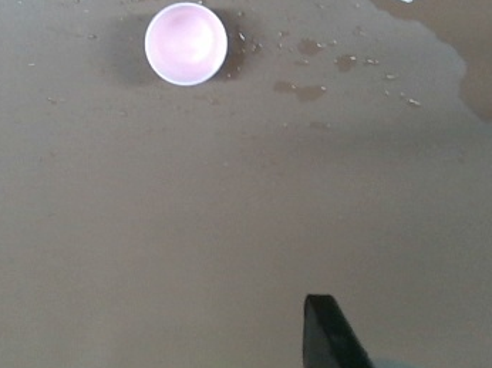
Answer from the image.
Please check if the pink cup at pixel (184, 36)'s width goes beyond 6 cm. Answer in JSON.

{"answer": true}

